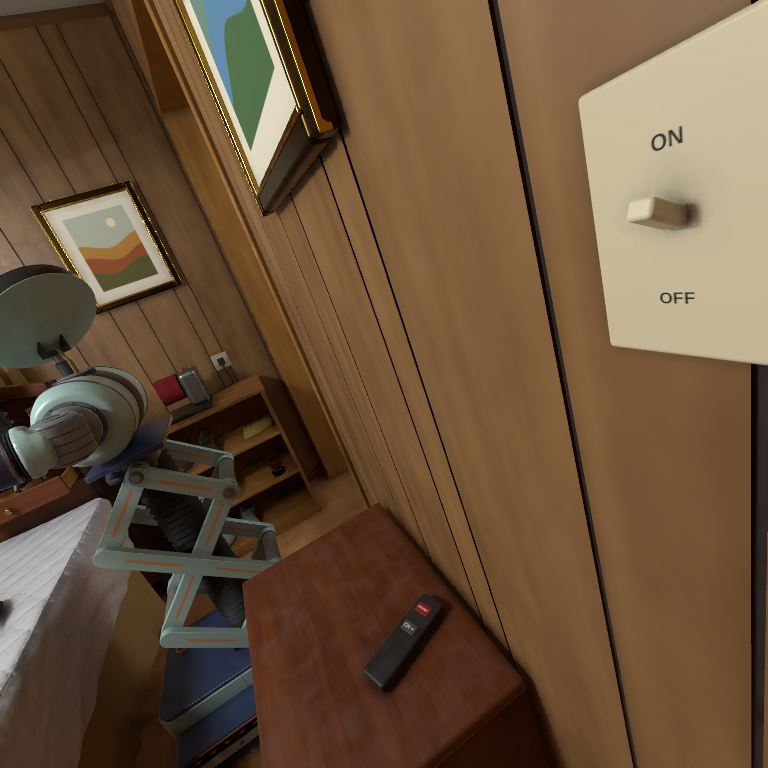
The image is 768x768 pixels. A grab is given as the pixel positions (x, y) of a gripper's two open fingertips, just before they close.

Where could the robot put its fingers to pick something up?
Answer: [[387, 632], [423, 658]]

